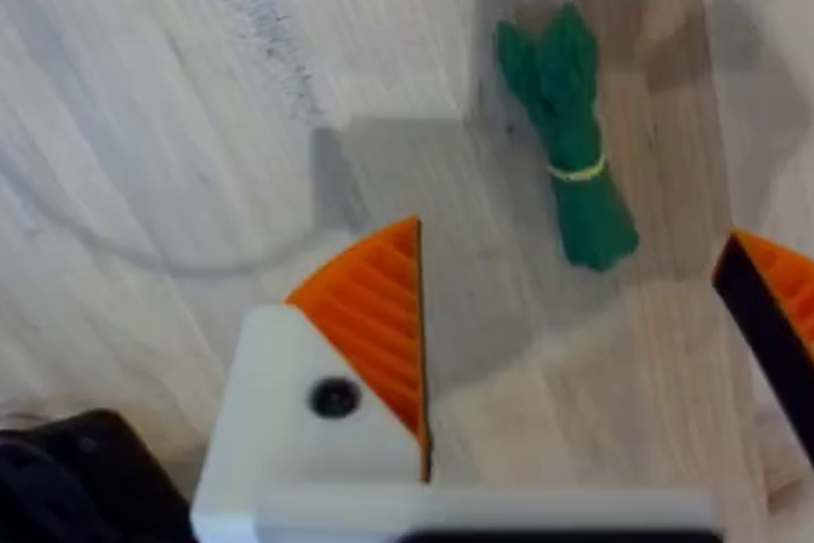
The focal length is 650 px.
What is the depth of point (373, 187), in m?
0.260
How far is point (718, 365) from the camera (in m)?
0.288
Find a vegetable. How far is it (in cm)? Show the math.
Location: (567, 159)
Edges: (541, 30), (611, 266)
Apparent span = sqrt((611 - 541)^2 + (266 - 30)^2) = 246 px
True span ≈ 9.5 cm
Distance = focal length * true span / apparent span = 650 * 9.5 / 246 = 25.1 cm
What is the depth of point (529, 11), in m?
0.236
